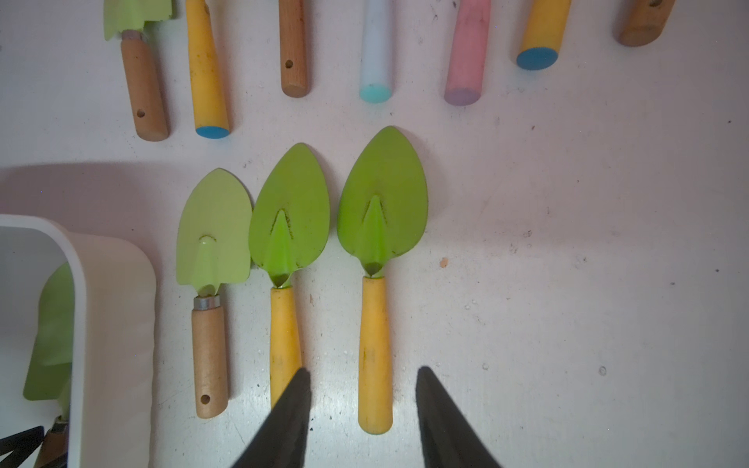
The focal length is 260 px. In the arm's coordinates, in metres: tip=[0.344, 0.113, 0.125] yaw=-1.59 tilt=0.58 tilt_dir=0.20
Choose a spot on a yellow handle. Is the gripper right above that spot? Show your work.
Yellow handle: at (375, 361)
Where the gripper would land: (380, 324)
Error right in the picture ≈ -0.004 m
Error up in the picture ≈ -0.023 m
Picture right, in the arm's axes = (cos(yaw), sin(yaw)) = (cos(-1.59), sin(-1.59)) = (-0.019, -1.000)
Picture up, in the arm's axes = (-sin(yaw), cos(yaw)) = (1.000, -0.019)
Move = error right × picture right + error up × picture up = -0.004 × (-0.019, -1.000) + (-0.023) × (1.000, -0.019) = (-0.023, 0.004) m
Target = tip + move = (0.344, 0.113) + (-0.023, 0.004) = (0.321, 0.117) m
Length of the move = √((-0.023)² + 0.004²) = 0.023 m
Lined up (within 0.02 m)? 0.023 ≥ 0.02, so no
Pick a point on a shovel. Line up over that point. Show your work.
Shovel: at (217, 213)
Where the gripper would land: (380, 324)
Error right in the picture ≈ -0.142 m
Error up in the picture ≈ 0.078 m
Picture right, in the arm's axes = (cos(yaw), sin(yaw)) = (cos(-1.59), sin(-1.59)) = (-0.019, -1.000)
Picture up, in the arm's axes = (-sin(yaw), cos(yaw)) = (1.000, -0.019)
Move = error right × picture right + error up × picture up = -0.142 × (-0.019, -1.000) + 0.078 × (1.000, -0.019) = (0.081, 0.141) m
Target = tip + move = (0.344, 0.113) + (0.081, 0.141) = (0.425, 0.254) m
Length of the move = √(0.081² + 0.141²) = 0.163 m
Lined up to begin with (within 0.02 m)? 0.163 ≥ 0.02, so no
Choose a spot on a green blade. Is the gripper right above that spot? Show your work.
Green blade: at (383, 207)
Where the gripper would land: (380, 324)
Error right in the picture ≈ 0.002 m
Error up in the picture ≈ 0.078 m
Picture right, in the arm's axes = (cos(yaw), sin(yaw)) = (cos(-1.59), sin(-1.59)) = (-0.019, -1.000)
Picture up, in the arm's axes = (-sin(yaw), cos(yaw)) = (1.000, -0.019)
Move = error right × picture right + error up × picture up = 0.002 × (-0.019, -1.000) + 0.078 × (1.000, -0.019) = (0.078, -0.003) m
Target = tip + move = (0.344, 0.113) + (0.078, -0.003) = (0.422, 0.110) m
Length of the move = √(0.078² + (-0.003)²) = 0.078 m
Lined up (within 0.02 m)? 0.078 ≥ 0.02, so no
